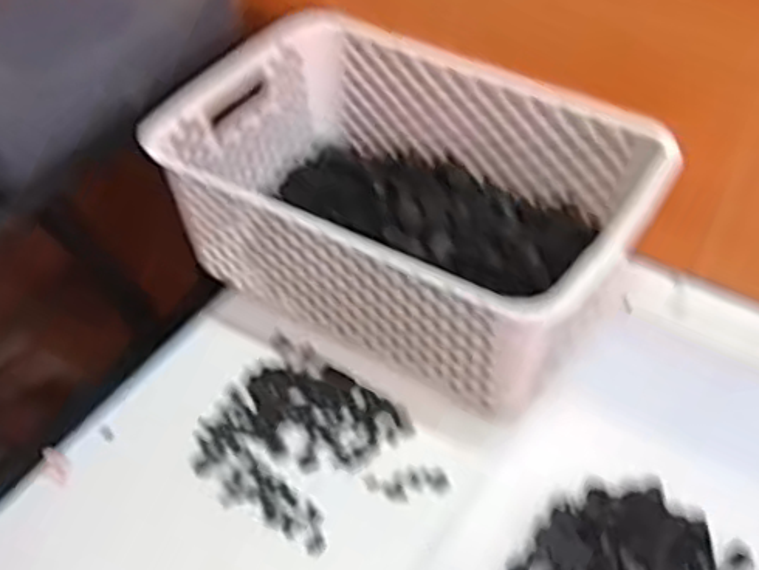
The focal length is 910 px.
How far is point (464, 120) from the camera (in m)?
0.589
